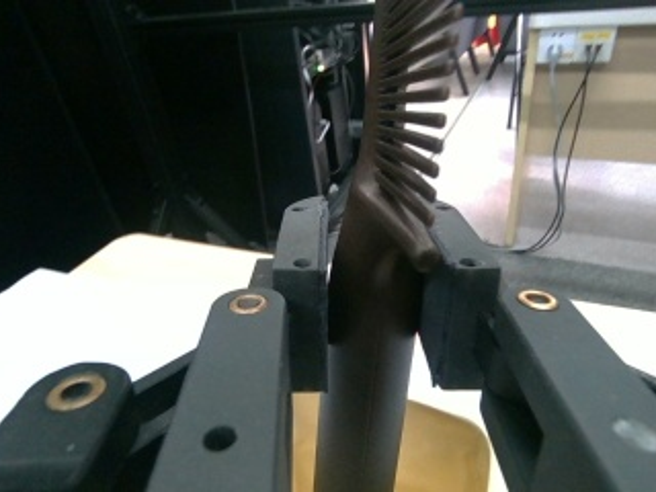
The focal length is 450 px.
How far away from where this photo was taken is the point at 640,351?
11.65 inches

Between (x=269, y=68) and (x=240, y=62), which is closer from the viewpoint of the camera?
(x=240, y=62)

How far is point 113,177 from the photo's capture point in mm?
1258

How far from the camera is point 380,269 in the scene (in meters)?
0.09

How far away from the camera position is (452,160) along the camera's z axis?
205.0 centimetres

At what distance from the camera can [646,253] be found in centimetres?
132.8

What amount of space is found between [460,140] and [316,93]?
0.99m

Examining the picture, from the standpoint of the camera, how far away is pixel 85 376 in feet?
0.21

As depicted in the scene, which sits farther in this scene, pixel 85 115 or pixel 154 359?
pixel 85 115

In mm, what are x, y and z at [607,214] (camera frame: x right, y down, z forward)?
(972, -111, 1523)

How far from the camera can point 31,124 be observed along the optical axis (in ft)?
3.34

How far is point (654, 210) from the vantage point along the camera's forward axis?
1502 millimetres

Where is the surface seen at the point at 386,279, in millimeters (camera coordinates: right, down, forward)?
(11, 7, 87)

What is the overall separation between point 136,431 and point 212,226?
54.41 inches

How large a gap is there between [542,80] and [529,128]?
130 millimetres

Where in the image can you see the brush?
[394, 185]

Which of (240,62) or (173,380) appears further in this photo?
(240,62)

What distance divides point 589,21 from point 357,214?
1227 millimetres
